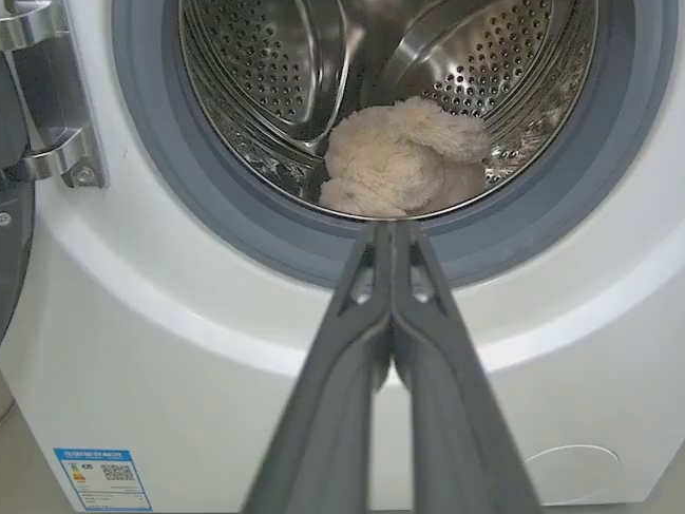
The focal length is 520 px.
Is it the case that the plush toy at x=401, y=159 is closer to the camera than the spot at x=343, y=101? Yes.
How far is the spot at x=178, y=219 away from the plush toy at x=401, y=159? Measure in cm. 20.2 cm.
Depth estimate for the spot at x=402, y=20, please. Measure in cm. 65.3 cm.
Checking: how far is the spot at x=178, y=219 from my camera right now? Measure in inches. 15.0 in.
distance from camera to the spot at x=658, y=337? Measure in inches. 16.0 in.
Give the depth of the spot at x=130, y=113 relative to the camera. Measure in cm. 33.2 cm.
